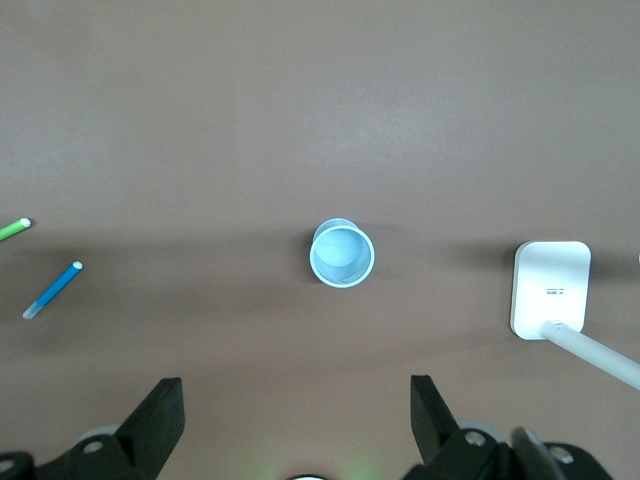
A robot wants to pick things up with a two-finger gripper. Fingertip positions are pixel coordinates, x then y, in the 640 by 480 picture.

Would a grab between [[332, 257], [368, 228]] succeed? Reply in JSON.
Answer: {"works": true}

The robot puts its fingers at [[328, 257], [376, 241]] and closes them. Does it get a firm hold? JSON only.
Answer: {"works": true}

